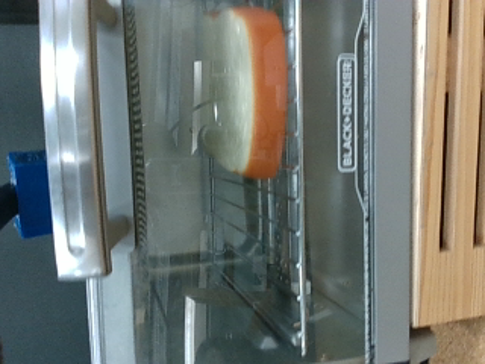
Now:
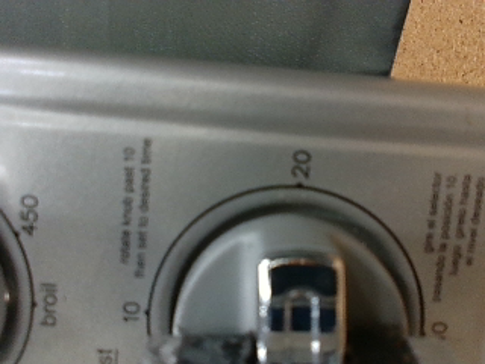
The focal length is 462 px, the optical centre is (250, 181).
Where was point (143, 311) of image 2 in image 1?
out of view
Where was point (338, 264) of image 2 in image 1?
out of view
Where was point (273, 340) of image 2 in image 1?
out of view
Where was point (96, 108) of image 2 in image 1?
out of view
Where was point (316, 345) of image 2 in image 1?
out of view
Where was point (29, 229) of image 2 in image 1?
out of view
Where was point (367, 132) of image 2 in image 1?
out of view
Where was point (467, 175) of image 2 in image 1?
out of view
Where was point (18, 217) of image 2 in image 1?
out of view
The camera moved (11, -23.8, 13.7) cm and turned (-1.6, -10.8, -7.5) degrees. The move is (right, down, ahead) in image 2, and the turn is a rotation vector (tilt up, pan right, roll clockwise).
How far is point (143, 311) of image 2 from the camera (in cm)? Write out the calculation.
In image 1: out of view, so can't triangulate
Depth ≈ 7.3 cm
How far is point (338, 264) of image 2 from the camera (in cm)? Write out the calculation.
In image 1: out of view, so can't triangulate
Depth ≈ 6.6 cm
